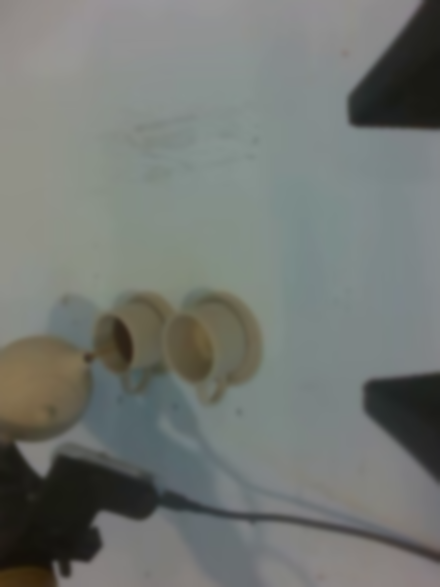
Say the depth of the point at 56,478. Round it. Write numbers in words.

Thirty-seven centimetres.

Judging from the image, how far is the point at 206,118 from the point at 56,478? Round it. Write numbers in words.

Twenty-seven centimetres.

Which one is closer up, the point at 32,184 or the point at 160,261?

The point at 160,261.

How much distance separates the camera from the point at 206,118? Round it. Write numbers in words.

Forty-six centimetres.

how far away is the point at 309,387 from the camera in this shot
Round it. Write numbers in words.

Forty-five centimetres.

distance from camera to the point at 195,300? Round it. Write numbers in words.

Fifty-one centimetres.

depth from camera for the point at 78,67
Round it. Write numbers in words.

Fifty-five centimetres.

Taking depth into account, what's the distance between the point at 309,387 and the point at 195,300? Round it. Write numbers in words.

Twelve centimetres.

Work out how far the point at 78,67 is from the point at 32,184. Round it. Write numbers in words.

Fourteen centimetres.

